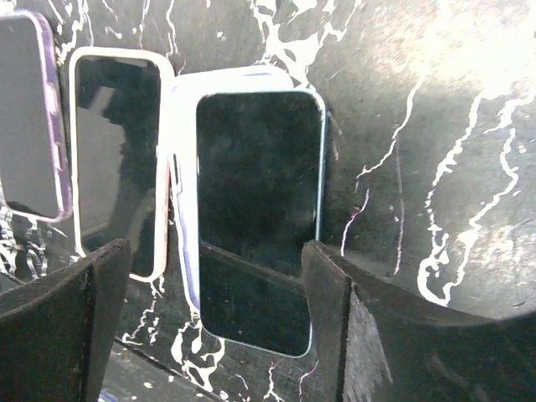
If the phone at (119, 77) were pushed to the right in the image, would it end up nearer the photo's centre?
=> Yes
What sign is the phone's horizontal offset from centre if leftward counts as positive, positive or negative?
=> Positive
